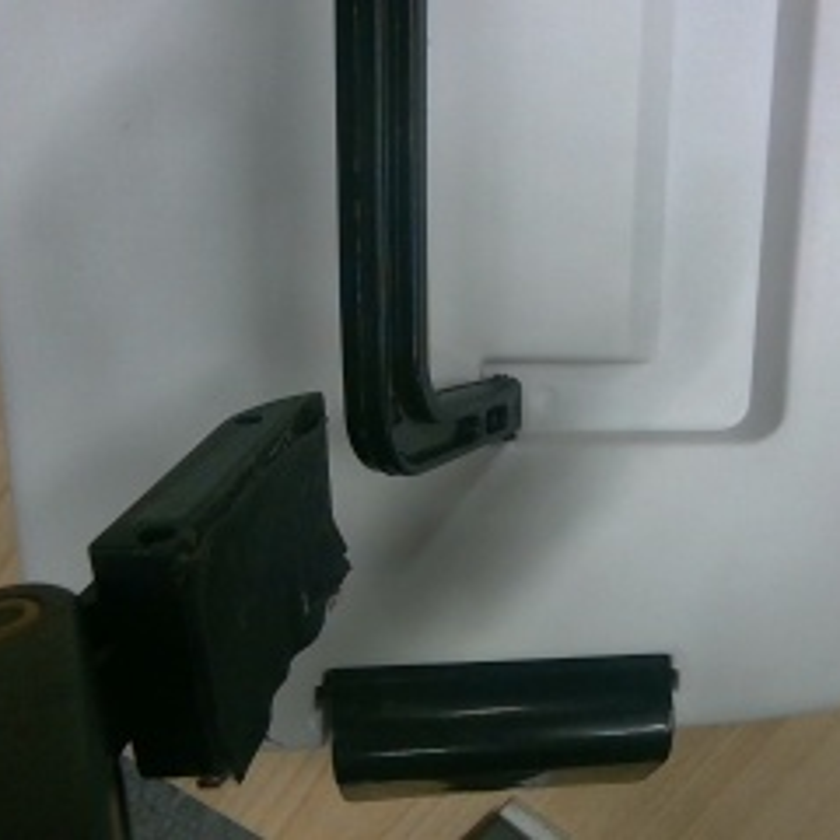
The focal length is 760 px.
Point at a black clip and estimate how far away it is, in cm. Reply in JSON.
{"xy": [495, 722], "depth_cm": 14.8}
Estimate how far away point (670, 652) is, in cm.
15.6
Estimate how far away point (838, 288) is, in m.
0.147
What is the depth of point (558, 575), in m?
0.151
